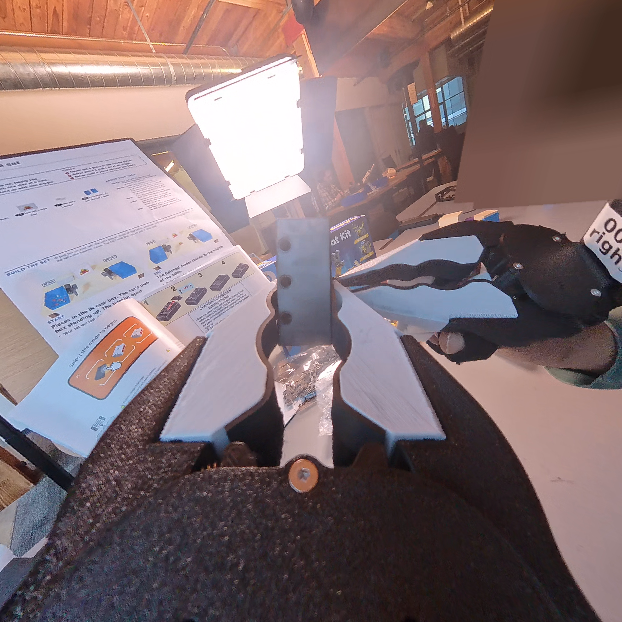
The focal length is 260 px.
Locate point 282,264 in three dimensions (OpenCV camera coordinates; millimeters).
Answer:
(-13, -20, 115)

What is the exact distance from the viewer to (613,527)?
0.21 metres

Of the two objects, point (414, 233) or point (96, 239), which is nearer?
point (96, 239)

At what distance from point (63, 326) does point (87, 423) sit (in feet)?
0.45

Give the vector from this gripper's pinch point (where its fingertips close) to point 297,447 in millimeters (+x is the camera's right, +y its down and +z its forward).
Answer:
(-21, 221, 242)

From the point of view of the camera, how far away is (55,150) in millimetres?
431

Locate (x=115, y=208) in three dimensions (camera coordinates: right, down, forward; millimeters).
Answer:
(-309, -162, 413)

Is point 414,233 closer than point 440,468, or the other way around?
point 440,468

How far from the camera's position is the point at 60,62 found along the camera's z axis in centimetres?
216.1

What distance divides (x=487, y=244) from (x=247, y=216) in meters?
0.66

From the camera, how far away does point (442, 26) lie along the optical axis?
14.924 feet

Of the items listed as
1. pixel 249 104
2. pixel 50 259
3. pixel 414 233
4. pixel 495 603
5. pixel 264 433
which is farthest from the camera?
pixel 414 233

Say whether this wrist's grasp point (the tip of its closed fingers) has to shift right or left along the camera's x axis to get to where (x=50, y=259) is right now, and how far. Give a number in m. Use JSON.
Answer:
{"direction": "left", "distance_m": 0.342}

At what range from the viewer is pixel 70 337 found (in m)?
0.32

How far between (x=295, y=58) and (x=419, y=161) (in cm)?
425.8

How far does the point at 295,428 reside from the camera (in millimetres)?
427

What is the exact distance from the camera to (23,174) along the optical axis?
390mm

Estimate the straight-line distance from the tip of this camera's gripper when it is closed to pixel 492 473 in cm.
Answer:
11.5

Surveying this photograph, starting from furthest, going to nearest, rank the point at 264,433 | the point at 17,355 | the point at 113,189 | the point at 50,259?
the point at 113,189 → the point at 50,259 → the point at 17,355 → the point at 264,433

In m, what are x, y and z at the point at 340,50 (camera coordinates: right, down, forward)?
(0.388, -3.411, 3.415)

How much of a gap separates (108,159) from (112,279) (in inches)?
9.99

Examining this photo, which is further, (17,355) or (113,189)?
(113,189)

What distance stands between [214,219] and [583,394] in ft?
1.92

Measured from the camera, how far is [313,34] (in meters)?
3.43

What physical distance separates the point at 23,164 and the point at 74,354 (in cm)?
34.9

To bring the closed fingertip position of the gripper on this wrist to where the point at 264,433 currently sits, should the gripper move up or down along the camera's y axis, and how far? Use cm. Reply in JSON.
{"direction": "down", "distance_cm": 4.9}

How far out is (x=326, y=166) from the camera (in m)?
0.68
